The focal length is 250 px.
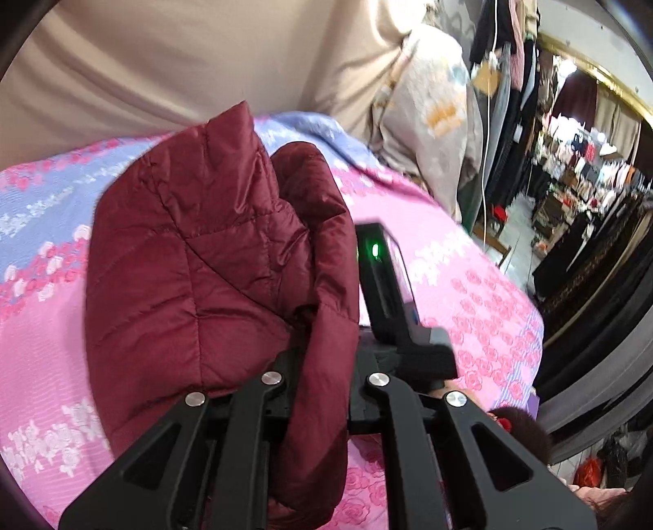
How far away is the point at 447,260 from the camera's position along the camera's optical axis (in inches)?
16.31

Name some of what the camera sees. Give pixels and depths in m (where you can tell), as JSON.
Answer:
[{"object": "curtain", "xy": [163, 61]}, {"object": "bed", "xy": [469, 294], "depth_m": 0.358}, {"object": "jacket", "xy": [212, 285]}]

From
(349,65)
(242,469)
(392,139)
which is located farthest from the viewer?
(392,139)

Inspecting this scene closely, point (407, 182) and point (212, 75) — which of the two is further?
point (407, 182)

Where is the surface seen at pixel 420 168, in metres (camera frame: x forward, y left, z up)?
(0.557, -0.239, 0.238)

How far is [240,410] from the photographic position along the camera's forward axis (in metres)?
0.063

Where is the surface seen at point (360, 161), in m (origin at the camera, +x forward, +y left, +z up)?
(0.548, -0.085, 0.242)

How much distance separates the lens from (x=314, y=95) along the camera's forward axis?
547mm

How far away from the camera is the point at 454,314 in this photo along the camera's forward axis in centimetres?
31.5

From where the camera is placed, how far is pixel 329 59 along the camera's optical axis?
18.18 inches

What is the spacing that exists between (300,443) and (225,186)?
0.137 meters

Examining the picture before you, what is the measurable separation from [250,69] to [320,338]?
0.596m

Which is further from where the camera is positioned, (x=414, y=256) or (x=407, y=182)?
(x=407, y=182)

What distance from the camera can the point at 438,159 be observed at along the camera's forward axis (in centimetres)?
52.1

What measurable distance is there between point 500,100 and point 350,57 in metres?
0.391

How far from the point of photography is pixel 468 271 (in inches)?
15.88

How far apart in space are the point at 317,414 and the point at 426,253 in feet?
1.287

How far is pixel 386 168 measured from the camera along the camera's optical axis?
581mm
